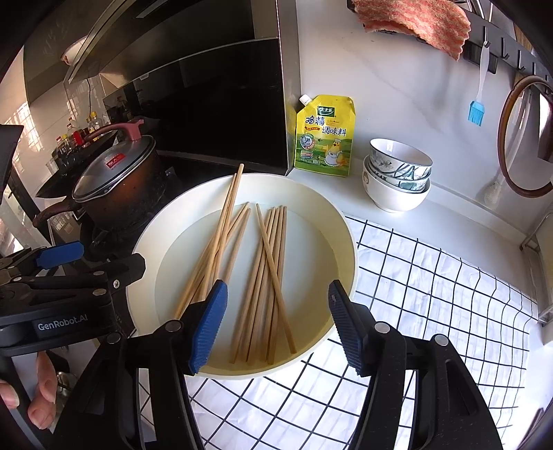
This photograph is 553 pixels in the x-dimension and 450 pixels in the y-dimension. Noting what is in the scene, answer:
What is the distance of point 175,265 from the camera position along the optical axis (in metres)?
0.293

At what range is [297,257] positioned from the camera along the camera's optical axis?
290 millimetres

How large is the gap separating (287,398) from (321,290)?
14.3 centimetres

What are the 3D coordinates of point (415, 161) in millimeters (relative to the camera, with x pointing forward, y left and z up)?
(309, -249, 134)

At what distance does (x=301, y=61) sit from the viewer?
1.059ft

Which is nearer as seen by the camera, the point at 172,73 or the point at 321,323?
the point at 321,323

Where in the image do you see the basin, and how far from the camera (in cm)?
(349, 242), 24.2 cm

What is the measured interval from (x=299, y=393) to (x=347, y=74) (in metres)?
0.515

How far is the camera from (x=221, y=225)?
294 millimetres

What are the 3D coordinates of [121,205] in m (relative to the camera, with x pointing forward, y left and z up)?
(0.274, 0.251, 0.049)

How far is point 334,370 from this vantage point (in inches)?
8.28

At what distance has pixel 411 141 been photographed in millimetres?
335

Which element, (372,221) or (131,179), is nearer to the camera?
(131,179)

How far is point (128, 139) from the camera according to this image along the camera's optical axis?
11.61 inches

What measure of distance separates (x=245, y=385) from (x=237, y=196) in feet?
0.939

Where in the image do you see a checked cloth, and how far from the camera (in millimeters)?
(432,294), 254 millimeters

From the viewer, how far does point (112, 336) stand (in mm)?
57

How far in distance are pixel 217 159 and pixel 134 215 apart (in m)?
0.286

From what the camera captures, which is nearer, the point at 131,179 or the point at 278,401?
the point at 278,401
